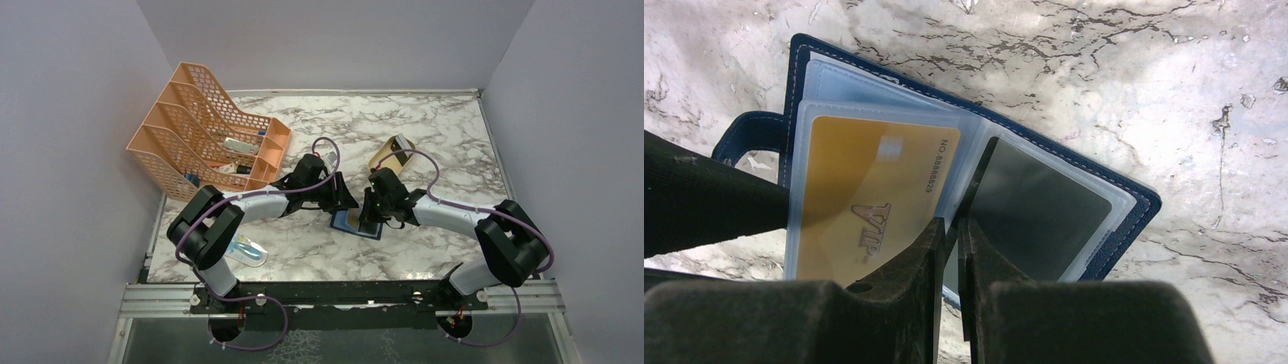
| camera-to-dark grey credit card at pixel (1039, 200) distance | 5.3 inches. |
| the point at (665, 105) camera distance | 8.2 inches. |
| the yellow-gold credit card at pixel (865, 182) vs the point at (702, 147) nearer | The yellow-gold credit card at pixel (865, 182). |
